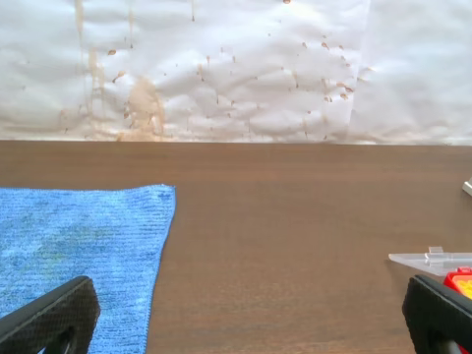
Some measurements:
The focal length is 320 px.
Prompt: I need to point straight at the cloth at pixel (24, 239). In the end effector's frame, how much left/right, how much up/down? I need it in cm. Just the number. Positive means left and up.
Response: 25, -14

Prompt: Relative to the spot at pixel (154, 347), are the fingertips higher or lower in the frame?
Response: higher

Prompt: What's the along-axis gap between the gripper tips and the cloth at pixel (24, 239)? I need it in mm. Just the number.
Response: 192

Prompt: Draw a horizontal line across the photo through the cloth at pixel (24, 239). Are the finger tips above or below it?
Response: below

